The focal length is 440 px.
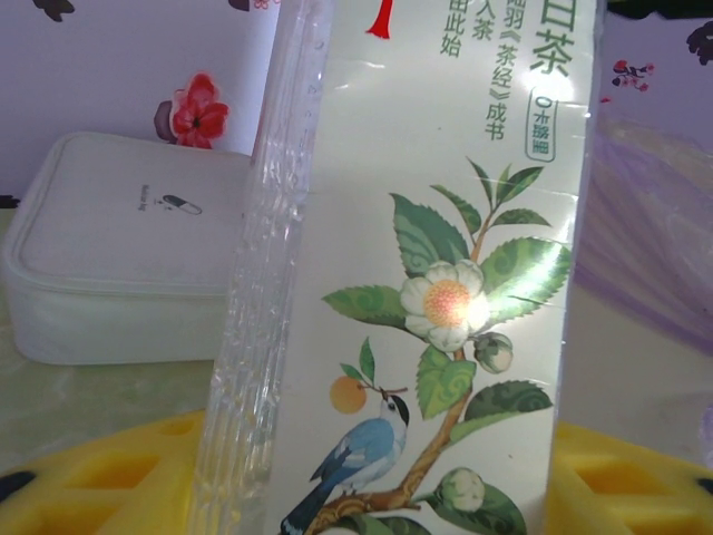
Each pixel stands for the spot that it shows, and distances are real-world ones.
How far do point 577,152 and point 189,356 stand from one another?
382 millimetres

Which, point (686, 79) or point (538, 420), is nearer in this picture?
point (538, 420)

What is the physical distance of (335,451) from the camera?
0.196ft

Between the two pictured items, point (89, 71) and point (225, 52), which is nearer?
point (89, 71)

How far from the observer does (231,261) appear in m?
0.385

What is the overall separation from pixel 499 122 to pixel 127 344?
0.372 meters

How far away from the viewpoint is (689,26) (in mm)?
626

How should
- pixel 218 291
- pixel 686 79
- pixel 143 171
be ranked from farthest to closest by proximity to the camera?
pixel 686 79 > pixel 143 171 > pixel 218 291

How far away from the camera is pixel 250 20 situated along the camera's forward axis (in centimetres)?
50.2

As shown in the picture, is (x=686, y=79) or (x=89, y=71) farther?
(x=686, y=79)

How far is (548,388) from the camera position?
0.201 ft

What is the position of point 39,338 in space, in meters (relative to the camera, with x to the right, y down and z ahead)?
(-0.245, 0.055, 0.335)

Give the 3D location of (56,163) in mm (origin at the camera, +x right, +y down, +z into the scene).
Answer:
(-290, -100, 418)

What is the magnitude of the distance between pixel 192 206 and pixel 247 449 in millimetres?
408

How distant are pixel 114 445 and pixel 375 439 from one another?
0.045 m

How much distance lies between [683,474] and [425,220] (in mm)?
55

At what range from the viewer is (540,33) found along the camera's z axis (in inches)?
2.65

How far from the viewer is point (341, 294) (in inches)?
2.42

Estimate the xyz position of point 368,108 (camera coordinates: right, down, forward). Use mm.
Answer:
(2, -23, 64)

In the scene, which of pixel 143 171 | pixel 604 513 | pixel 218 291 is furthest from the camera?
pixel 143 171

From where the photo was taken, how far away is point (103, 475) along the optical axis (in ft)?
0.226

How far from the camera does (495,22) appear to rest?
67 millimetres

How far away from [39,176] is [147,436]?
0.432 m
